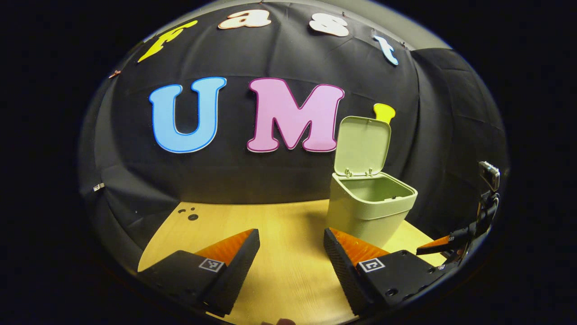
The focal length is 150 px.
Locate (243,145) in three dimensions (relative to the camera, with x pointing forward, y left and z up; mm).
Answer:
(478, 161, 84)

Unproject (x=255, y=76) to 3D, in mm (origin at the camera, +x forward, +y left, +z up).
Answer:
(376, 112, 331)

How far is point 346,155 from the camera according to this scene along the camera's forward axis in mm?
404

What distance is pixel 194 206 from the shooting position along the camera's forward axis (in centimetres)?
60.9

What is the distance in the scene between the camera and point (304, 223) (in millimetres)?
556

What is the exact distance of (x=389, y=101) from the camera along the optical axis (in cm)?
52.0

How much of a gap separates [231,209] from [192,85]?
620 mm

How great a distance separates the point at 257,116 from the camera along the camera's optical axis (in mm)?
435

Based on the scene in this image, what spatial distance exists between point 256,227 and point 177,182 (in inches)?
16.24

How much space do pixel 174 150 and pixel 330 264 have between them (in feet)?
2.225

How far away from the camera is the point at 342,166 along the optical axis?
41.7 centimetres

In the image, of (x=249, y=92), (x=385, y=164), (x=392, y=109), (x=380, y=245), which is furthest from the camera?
(x=385, y=164)

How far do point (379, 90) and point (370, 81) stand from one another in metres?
0.070

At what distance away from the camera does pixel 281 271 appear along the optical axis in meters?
0.313

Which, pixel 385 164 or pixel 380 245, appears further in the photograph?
pixel 385 164

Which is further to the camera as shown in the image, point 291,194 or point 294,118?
point 291,194

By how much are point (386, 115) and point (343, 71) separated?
319 mm

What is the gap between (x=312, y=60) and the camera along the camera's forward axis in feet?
1.273

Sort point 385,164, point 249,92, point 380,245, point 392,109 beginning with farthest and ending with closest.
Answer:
point 385,164 → point 392,109 → point 249,92 → point 380,245

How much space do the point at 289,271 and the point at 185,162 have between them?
557 mm

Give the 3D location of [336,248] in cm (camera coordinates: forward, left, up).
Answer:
(9.9, -3.9, -7.9)

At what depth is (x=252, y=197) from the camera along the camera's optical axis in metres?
0.620

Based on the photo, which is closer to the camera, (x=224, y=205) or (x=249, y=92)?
(x=249, y=92)
